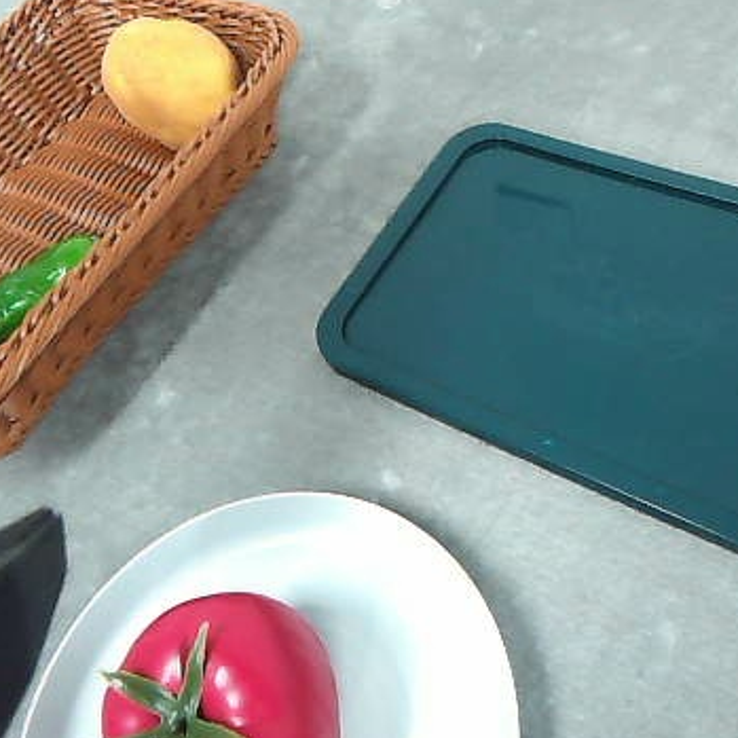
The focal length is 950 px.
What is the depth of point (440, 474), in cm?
39.9
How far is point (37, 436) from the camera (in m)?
0.457
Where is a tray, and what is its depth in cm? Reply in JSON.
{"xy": [709, 352], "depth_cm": 39.9}
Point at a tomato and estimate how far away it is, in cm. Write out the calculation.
Pixel: (220, 717)
Edge pixels: (104, 705), (337, 705)
Size in the image = 337 - 104 = 233 px
Real size: about 7.5 cm
Distance from the camera = focal length * real size / size in the image = 950 * 7.5 / 233 = 30.6 cm
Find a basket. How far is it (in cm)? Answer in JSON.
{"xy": [13, 157], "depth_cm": 56.2}
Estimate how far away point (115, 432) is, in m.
0.449
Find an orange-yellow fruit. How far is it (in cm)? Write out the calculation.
Pixel: (170, 72)
Edge pixels: (125, 115), (205, 30)
Size in the image = sqrt((205 - 125)^2 + (115 - 30)^2) = 117 px
Real size: about 6.1 cm
Distance from the camera = focal length * real size / size in the image = 950 * 6.1 / 117 = 49.5 cm
